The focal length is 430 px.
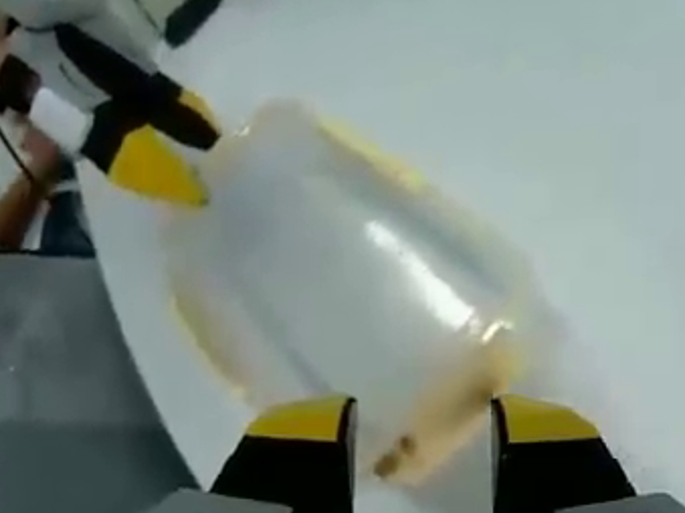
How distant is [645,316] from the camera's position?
0.525 feet

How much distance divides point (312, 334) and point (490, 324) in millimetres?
101

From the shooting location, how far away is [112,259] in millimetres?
384

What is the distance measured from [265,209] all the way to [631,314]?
9.35 inches

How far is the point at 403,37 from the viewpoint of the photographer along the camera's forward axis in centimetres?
30.0

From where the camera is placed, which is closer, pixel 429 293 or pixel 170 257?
pixel 429 293

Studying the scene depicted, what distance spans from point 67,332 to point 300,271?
247 millimetres

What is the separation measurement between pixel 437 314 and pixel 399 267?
0.035m

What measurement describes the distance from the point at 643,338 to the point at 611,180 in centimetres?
8.5

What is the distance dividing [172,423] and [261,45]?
35.4cm

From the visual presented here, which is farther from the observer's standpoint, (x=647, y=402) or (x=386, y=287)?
(x=386, y=287)

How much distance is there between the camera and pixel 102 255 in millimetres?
398

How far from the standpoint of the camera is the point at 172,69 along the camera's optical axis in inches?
19.05

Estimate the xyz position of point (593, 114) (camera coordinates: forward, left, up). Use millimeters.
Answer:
(204, -141, 79)

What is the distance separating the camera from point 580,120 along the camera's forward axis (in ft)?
0.678

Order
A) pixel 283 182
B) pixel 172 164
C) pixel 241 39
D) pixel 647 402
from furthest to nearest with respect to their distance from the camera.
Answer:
pixel 241 39 → pixel 283 182 → pixel 172 164 → pixel 647 402

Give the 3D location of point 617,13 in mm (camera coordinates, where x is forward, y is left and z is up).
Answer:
(215, -186, 166)

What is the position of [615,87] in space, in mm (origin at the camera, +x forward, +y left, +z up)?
(201, -160, 98)

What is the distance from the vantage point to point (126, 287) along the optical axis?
35.4 cm

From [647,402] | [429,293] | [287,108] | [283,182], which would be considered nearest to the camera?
[647,402]

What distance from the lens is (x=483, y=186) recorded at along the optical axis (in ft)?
0.734

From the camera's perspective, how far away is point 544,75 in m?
0.228

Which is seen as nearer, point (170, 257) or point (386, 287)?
point (386, 287)
